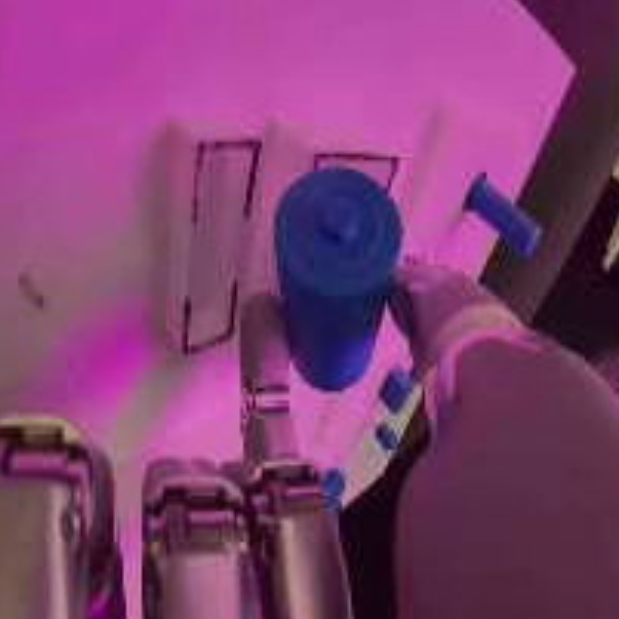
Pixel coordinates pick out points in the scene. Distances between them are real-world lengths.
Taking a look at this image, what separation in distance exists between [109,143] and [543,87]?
250mm

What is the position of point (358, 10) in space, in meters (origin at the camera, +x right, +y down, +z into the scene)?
(0.014, -0.077, 0.122)

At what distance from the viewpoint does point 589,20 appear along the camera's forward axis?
0.734ft

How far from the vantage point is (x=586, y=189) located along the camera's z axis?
438mm

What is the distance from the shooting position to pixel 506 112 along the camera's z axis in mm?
214

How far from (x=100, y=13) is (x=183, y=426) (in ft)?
0.40

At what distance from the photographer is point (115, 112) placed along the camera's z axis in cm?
9.1

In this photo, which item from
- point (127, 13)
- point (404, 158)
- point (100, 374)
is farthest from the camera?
point (404, 158)

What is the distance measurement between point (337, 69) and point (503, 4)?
10.0 centimetres

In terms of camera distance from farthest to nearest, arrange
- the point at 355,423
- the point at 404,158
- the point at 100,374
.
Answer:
the point at 355,423 → the point at 404,158 → the point at 100,374

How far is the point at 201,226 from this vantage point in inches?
4.36

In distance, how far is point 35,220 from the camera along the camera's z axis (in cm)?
8.9

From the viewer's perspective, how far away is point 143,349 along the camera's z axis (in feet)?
0.43

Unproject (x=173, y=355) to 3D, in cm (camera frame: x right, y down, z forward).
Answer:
(-4.8, 1.2, 14.2)

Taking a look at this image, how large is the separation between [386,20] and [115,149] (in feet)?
0.30

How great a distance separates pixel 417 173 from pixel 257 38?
0.329 feet

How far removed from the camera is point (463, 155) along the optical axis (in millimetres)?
204

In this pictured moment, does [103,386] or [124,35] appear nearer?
[124,35]

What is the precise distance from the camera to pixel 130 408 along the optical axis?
0.14 m

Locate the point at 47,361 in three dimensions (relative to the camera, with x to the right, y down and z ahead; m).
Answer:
(-0.075, 0.009, 0.106)

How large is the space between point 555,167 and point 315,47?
297mm

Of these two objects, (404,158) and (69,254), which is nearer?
(69,254)
